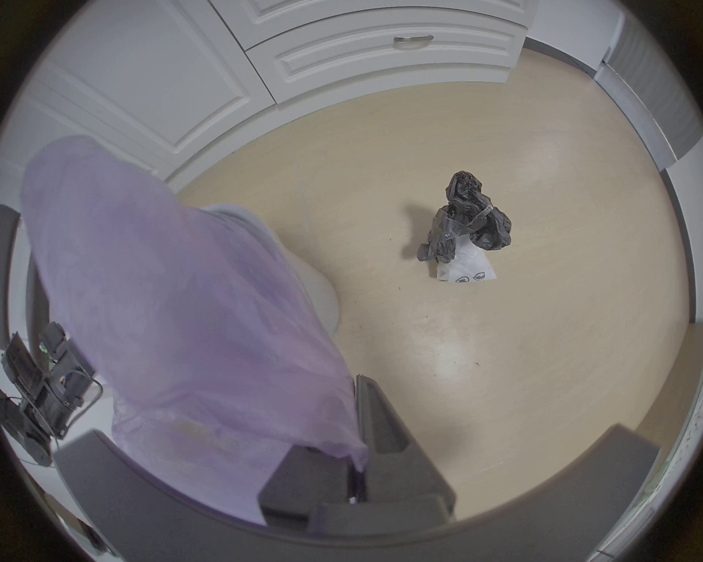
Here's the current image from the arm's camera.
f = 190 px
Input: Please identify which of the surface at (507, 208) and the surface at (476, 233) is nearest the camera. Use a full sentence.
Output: Of the surface at (507, 208) and the surface at (476, 233), the one in front from the camera's view is the surface at (476, 233).
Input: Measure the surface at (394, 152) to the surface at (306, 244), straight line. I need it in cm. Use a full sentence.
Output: The distance of the surface at (394, 152) from the surface at (306, 244) is about 30.0 cm.
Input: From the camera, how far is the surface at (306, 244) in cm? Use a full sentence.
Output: The depth of the surface at (306, 244) is 40.3 cm.
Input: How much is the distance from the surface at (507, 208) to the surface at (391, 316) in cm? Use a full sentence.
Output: In the real scene, the surface at (507, 208) and the surface at (391, 316) are separated by 34.9 cm, point to point.
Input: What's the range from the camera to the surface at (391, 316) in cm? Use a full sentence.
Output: The distance between the lens and the surface at (391, 316) is 35.2 cm.
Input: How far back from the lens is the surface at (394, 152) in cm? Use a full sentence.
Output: From the lens, the surface at (394, 152) is about 39.1 cm away.
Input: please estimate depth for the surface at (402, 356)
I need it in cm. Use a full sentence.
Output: In this image, the depth of the surface at (402, 356) is roughly 34.0 cm.
